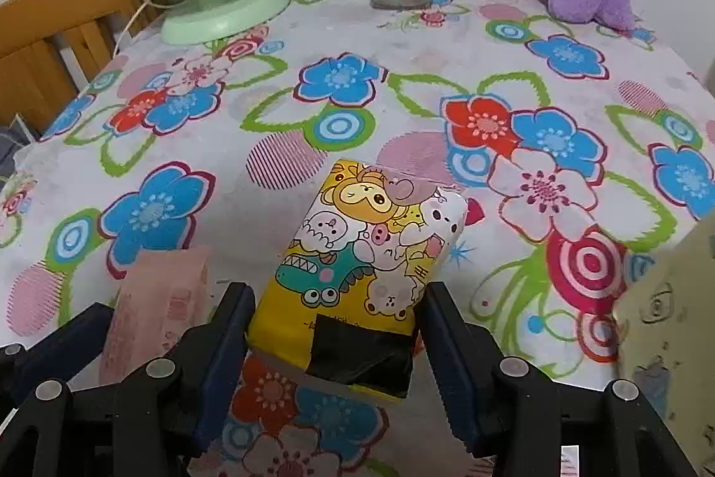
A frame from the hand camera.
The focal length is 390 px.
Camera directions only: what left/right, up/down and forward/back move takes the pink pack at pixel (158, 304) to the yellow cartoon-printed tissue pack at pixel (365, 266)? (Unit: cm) Right: 7.7 cm, then up: 2.1 cm, then back: 2.1 cm.
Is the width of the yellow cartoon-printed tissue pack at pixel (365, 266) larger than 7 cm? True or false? False.
